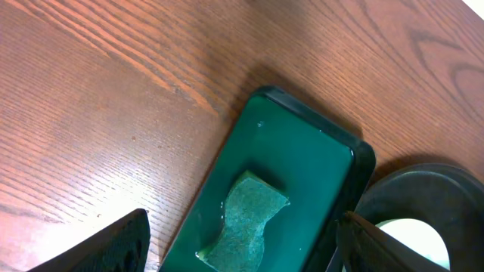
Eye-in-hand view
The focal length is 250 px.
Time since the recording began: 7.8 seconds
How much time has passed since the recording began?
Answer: 7.8 seconds
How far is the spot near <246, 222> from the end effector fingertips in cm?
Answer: 20.2 cm, roughly.
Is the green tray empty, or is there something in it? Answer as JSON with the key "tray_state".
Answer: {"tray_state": "has something in it"}
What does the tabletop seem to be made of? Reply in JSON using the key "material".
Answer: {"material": "wood"}
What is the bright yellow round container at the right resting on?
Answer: The round container is black, not yellow; it's on the table.
